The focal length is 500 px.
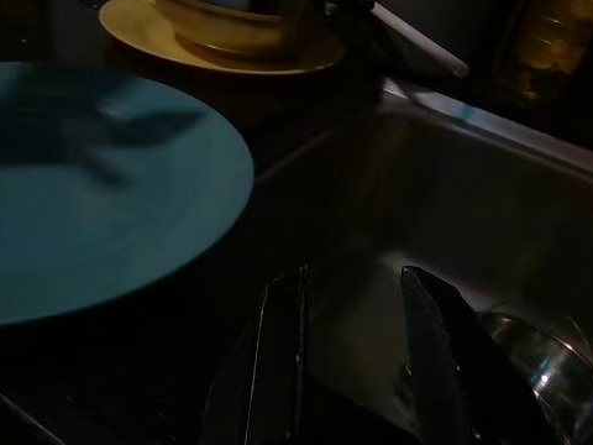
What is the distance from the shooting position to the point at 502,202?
1.544 feet

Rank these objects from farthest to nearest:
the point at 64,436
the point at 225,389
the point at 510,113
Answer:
1. the point at 510,113
2. the point at 64,436
3. the point at 225,389

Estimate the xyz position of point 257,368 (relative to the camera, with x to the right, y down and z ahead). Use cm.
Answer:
(-0.6, 2.3, 7.8)

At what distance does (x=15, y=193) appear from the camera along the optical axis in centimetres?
21.5

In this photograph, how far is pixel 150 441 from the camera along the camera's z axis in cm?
14.0

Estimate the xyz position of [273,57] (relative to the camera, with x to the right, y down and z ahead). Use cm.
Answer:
(-1.8, -13.2, 39.6)

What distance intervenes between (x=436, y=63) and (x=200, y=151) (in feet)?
0.98

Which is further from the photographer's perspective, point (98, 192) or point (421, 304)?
point (98, 192)

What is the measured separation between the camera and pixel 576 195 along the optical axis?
43.6cm

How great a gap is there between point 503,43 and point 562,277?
0.25 metres

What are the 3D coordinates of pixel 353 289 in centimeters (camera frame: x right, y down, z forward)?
(5.7, 6.6, 49.1)

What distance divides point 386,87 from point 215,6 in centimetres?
18.9

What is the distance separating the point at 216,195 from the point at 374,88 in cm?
29.3

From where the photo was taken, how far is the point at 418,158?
48.5 cm

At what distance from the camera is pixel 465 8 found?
1.433 feet

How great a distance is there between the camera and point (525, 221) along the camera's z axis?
18.42 inches

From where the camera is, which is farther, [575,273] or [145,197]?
[575,273]

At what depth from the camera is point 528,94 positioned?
0.49 meters

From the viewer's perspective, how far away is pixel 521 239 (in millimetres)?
477

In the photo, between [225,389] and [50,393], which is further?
[50,393]

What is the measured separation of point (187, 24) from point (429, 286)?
1.127 feet

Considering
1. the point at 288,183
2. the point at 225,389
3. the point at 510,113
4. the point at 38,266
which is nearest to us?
the point at 225,389

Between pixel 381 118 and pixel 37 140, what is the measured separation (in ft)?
0.97
